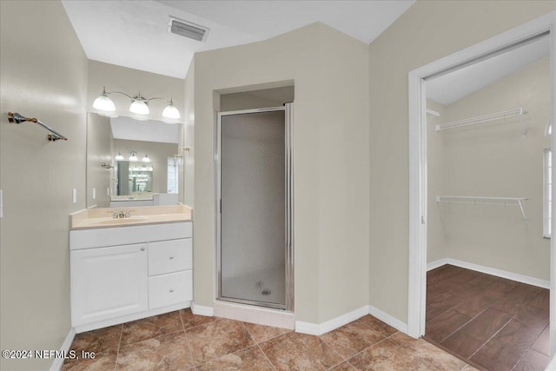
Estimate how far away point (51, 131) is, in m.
1.07
